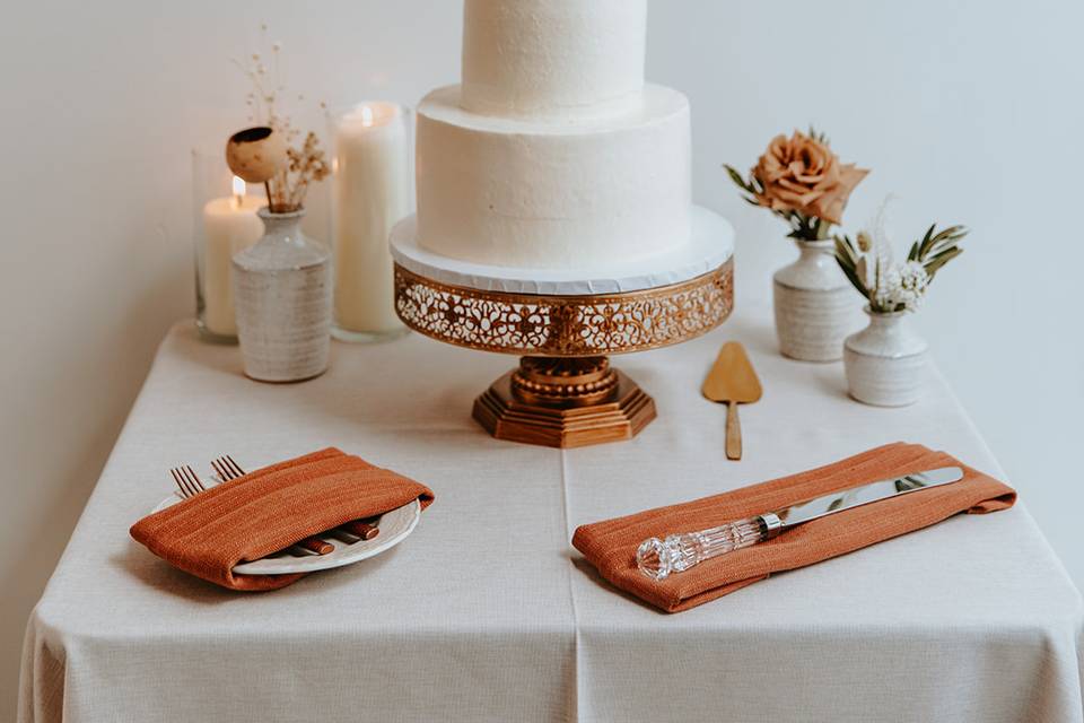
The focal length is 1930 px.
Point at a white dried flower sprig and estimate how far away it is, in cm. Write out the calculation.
Pixel: (280, 122)
Edges: (260, 27), (303, 203)
Span in pixels = √((303 − 260)² + (203 − 27)²) = 181 px
True span ≈ 21.0 cm
Depth = focal length × true span / span in pixels = 1930 × 21.0 / 181 = 223.9 cm
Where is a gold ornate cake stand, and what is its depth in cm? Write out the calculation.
Pixel: (565, 349)
Edges: (409, 325), (727, 315)
Span in pixels = √((727 − 409)² + (325 − 315)²) = 318 px
True span ≈ 31.0 cm
Depth = focal length × true span / span in pixels = 1930 × 31.0 / 318 = 188.1 cm
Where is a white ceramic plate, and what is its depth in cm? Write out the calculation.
Pixel: (342, 543)
Edges: (155, 510), (412, 530)
Span in pixels = √((412 − 155)² + (530 − 510)²) = 258 px
True span ≈ 22.3 cm
Depth = focal length × true span / span in pixels = 1930 × 22.3 / 258 = 166.8 cm
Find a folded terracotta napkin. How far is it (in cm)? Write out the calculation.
Pixel: (793, 541)
Edges: (596, 565), (1010, 487)
Span in pixels = √((1010 − 596)² + (565 − 487)²) = 421 px
True span ≈ 37.7 cm
Depth = focal length × true span / span in pixels = 1930 × 37.7 / 421 = 172.8 cm
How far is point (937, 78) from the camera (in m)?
2.271
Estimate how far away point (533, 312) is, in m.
1.823
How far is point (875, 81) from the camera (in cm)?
226.9
